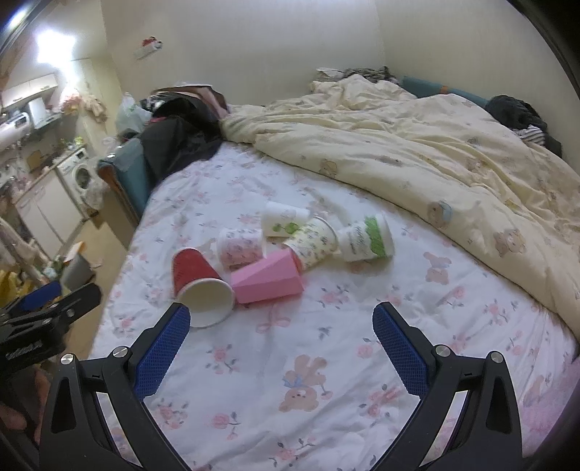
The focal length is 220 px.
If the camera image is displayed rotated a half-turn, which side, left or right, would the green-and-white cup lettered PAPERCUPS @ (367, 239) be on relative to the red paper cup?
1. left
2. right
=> 1
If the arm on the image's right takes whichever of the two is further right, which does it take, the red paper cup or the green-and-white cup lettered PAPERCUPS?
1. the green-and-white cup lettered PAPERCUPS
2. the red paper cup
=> 1
